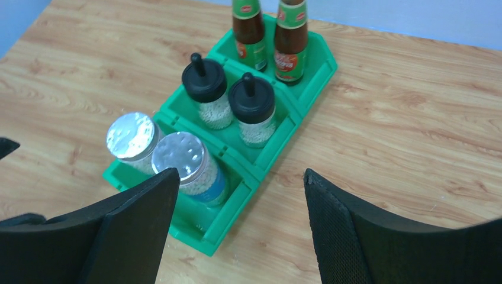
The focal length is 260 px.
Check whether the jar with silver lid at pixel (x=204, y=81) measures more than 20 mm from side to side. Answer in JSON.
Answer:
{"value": true}
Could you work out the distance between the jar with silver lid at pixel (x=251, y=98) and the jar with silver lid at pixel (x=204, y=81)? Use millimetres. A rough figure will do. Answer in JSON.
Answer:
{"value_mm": 73}
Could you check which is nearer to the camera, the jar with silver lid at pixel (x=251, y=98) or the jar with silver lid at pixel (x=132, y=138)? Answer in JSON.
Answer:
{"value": "jar with silver lid at pixel (x=132, y=138)"}
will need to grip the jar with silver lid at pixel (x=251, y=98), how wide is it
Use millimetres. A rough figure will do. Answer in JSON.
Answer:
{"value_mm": 56}
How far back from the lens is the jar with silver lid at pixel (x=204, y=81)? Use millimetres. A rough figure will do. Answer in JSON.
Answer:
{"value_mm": 350}
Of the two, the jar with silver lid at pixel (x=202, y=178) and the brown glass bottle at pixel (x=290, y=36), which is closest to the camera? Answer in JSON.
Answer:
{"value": "jar with silver lid"}
